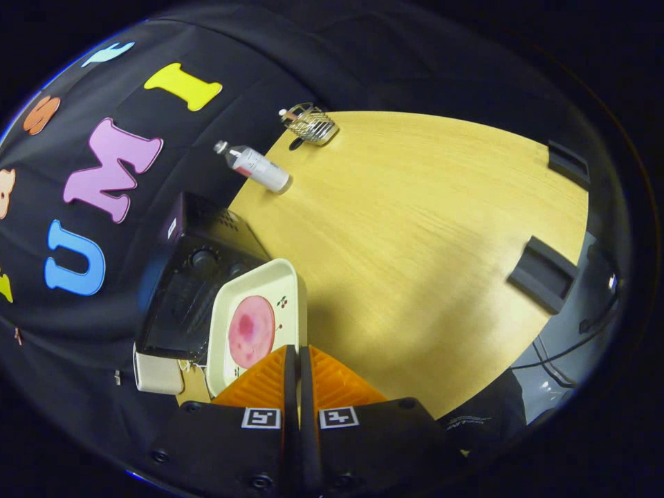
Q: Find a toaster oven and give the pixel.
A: <194, 277>
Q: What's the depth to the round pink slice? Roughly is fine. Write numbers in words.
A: nineteen centimetres
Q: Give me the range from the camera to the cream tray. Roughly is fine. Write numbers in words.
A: twenty-one centimetres
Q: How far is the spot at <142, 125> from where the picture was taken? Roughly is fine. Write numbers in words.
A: forty-five centimetres
